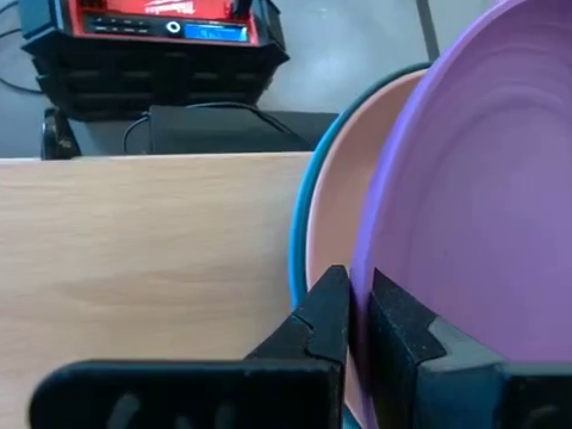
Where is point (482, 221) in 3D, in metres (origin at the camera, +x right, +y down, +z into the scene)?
(0.071, 0.002, 0.134)

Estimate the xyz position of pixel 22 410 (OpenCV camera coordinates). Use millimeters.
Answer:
(-90, 67, 140)

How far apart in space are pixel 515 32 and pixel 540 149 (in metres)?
0.047

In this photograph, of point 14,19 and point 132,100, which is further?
point 14,19

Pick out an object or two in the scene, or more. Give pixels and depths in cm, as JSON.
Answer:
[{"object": "blue plate", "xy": [300, 227], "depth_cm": 16.1}, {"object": "pink plate", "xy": [343, 204], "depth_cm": 17.5}, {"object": "purple plate", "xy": [534, 179], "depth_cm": 14.2}]

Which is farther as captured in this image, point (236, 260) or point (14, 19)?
point (14, 19)

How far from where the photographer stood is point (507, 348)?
140 mm

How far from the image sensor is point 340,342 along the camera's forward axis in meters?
0.063

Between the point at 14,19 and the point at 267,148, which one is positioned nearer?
the point at 267,148

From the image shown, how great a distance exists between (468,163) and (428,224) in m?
0.027

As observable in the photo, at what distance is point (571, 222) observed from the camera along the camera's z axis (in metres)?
0.150

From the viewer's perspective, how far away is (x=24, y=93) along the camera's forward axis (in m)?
1.104

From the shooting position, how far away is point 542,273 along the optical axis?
146 mm

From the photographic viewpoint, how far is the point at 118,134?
3.489 ft

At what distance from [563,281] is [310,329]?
0.451 ft

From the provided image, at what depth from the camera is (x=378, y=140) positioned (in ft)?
0.610

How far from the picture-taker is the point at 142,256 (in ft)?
0.532

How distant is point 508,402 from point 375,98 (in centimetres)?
16.5
